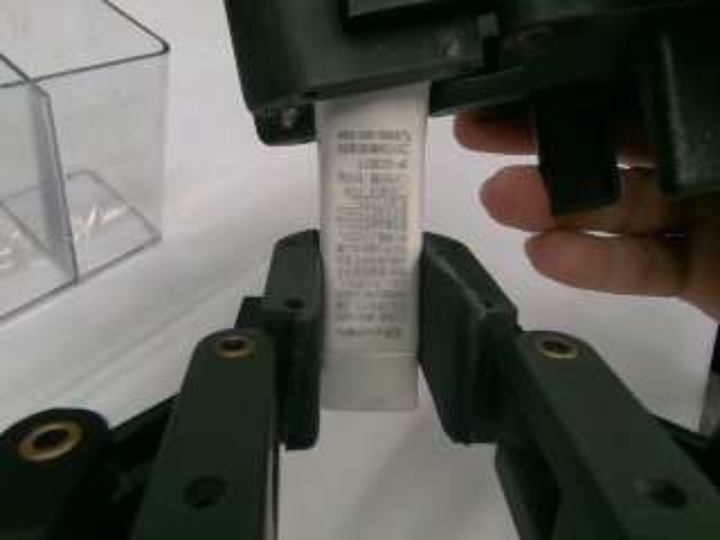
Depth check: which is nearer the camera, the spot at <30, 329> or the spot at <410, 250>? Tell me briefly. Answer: The closer one is the spot at <410, 250>.
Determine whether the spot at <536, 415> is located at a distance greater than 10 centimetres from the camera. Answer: No.
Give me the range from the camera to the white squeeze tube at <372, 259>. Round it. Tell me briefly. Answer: Its depth is about 10 centimetres.
